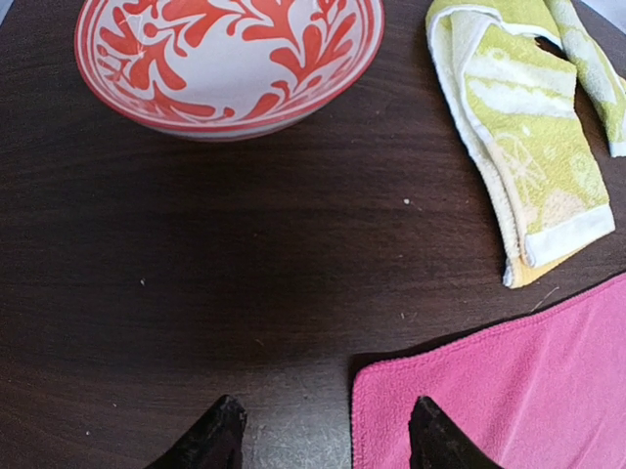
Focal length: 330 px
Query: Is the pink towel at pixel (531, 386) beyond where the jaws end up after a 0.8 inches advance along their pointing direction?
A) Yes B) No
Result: A
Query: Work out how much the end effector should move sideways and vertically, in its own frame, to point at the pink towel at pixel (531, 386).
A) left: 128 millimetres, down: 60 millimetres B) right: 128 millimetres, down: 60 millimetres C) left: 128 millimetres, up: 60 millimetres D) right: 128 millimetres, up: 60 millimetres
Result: B
